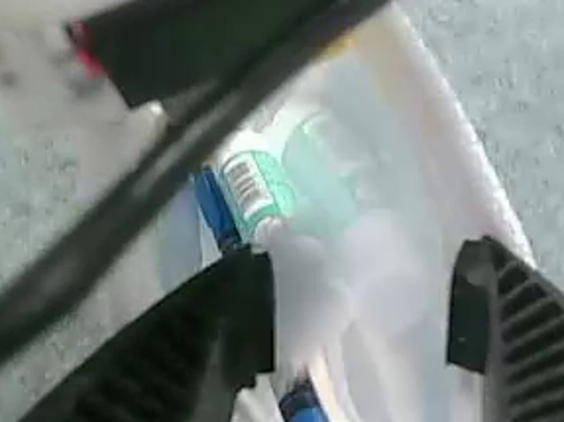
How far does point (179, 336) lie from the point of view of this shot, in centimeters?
approx. 12 centimeters
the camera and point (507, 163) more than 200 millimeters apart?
yep
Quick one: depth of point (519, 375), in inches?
approx. 4 inches
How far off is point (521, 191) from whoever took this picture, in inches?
approx. 15 inches
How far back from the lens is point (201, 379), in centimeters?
approx. 11 centimeters
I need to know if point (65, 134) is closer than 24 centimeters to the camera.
nope
